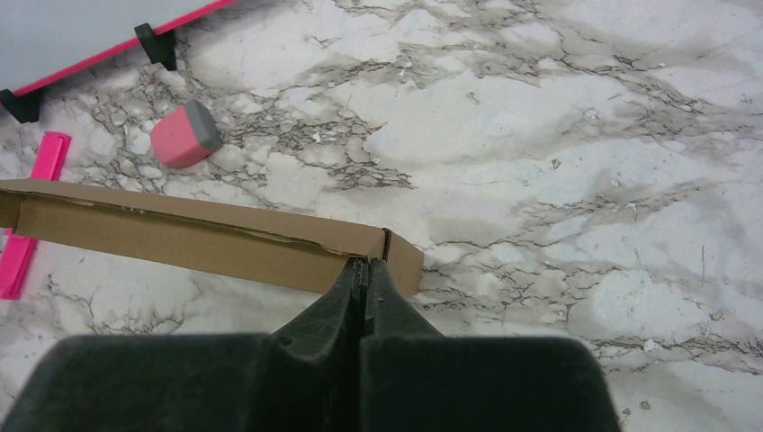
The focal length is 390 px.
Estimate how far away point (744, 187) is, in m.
0.252
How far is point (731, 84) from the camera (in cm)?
26.5
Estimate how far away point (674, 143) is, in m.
0.266
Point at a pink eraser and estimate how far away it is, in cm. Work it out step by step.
Location: (186, 139)
Edges: (155, 154), (212, 120)
Size in pixels = √((212 - 155)² + (154 - 120)²) = 66 px
Actual size ≈ 5.5 cm
Distance = focal length × actual size / size in pixels = 390 × 5.5 / 66 = 32.5 cm
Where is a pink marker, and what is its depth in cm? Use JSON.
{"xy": [54, 146], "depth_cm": 36.5}
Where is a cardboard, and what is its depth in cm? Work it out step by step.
Location: (287, 249)
Edges: (204, 270), (214, 203)
Size in pixels = √((214 - 204)² + (270 - 203)²) = 68 px
Actual size ≈ 3.1 cm
Distance = focal length × actual size / size in pixels = 390 × 3.1 / 68 = 17.8 cm
